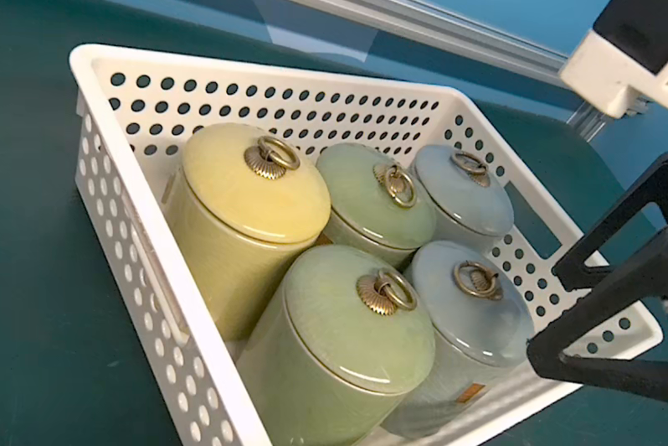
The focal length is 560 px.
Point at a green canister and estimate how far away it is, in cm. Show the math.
Location: (336, 354)
Opposite edges: (272, 298), (387, 414)
Size in the image = √((387 - 272)² + (414 - 298)²) = 163 px
Physical size ≈ 6.9 cm
Distance from the camera = focal length × physical size / size in the image = 560 × 6.9 / 163 = 23.7 cm
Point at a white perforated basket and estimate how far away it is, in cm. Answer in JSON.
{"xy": [151, 95], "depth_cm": 32.2}
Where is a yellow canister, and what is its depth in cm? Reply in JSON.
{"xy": [246, 196], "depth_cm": 25.9}
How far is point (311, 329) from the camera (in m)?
0.23
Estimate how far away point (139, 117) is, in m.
0.33
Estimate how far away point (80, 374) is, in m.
0.27
